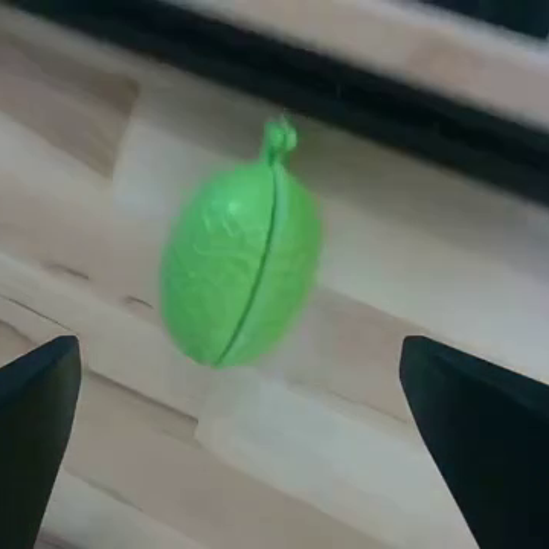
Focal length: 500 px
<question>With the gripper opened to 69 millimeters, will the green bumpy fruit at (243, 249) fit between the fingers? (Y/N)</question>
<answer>Y</answer>
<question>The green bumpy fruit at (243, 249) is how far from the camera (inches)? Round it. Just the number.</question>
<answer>6</answer>
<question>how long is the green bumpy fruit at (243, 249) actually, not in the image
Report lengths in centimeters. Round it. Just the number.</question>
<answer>7</answer>
